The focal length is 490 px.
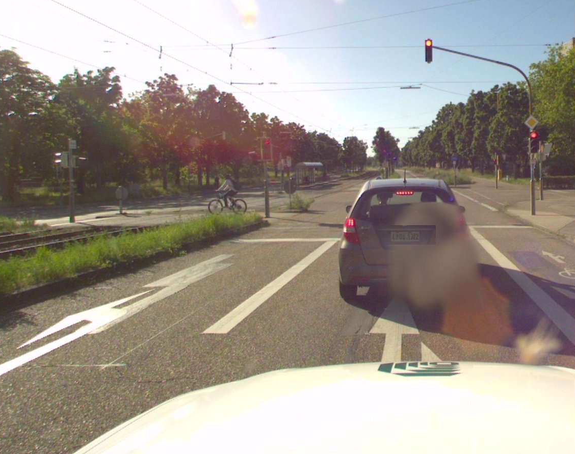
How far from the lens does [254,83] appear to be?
22.1 metres

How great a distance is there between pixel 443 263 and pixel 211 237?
8220mm

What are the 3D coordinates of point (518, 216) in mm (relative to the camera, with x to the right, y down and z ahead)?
(8578, -281, 17071)

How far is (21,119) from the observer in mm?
44996

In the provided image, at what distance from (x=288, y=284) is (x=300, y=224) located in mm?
9136

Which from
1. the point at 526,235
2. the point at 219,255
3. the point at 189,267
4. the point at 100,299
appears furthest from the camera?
the point at 526,235

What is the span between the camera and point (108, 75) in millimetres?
49077

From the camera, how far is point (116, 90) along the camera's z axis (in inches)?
1880

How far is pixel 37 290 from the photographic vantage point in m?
7.64

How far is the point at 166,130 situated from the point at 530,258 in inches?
2234

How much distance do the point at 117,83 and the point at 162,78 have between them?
12.5 meters

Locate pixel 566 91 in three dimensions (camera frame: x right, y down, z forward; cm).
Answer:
(3168, -1514, 4988)

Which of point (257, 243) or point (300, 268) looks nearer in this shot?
point (300, 268)

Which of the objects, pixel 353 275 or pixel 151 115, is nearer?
pixel 353 275

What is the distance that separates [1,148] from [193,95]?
132 feet

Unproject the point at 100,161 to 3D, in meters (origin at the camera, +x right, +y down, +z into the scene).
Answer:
(-15.78, -5.98, 49.19)

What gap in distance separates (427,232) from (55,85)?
47.9 m

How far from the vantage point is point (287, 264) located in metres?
9.10

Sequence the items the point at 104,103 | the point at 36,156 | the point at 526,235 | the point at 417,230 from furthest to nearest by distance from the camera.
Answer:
the point at 104,103 → the point at 36,156 → the point at 526,235 → the point at 417,230

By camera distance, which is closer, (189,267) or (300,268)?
(300,268)

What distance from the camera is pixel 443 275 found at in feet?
18.6

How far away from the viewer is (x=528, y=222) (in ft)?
49.0

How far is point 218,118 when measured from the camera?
69986 millimetres
